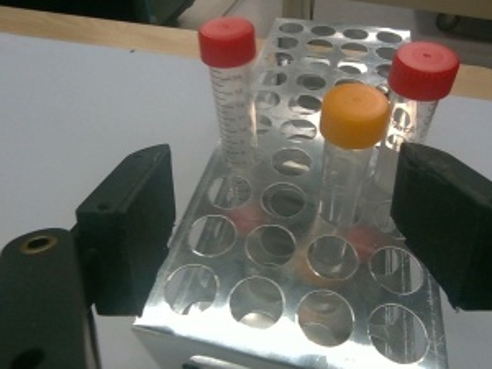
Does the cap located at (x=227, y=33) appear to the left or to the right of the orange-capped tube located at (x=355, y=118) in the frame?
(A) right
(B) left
B
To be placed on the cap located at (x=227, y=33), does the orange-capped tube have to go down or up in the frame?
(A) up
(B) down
A
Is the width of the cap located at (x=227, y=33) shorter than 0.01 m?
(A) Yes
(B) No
B
